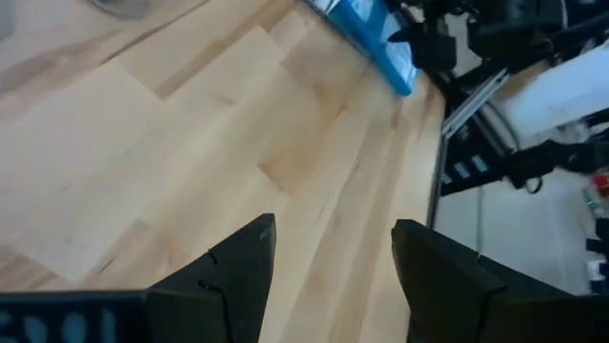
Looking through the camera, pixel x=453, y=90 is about 593 millimetres away.
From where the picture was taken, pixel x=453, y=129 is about 574 millimetres away.
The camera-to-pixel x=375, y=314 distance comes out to 316 millimetres.
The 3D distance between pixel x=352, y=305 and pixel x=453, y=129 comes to 415 millimetres.
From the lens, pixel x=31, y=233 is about 169 millimetres away.
